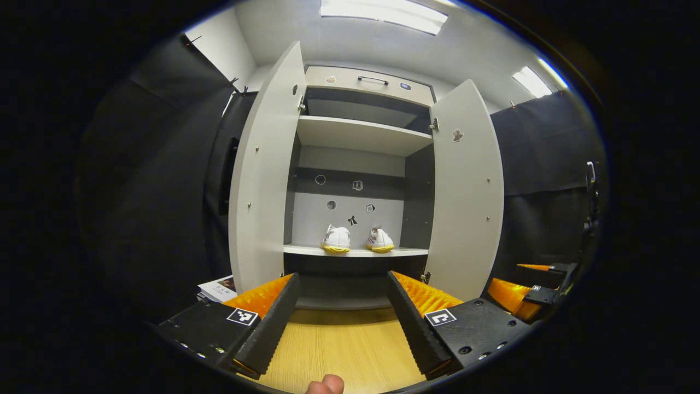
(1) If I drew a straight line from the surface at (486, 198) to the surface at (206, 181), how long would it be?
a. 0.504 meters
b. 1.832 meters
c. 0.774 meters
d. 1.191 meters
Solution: d. 1.191 meters
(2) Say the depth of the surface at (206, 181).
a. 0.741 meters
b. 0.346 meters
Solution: a. 0.741 meters
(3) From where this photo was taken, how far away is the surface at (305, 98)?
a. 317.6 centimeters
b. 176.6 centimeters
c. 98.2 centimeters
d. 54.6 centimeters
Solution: d. 54.6 centimeters
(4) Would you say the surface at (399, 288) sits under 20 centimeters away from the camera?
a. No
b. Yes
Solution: b. Yes
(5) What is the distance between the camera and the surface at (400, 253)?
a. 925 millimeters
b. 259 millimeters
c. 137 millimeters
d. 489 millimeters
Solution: d. 489 millimeters
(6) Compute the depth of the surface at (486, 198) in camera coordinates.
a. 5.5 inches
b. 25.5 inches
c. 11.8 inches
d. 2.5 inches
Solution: c. 11.8 inches
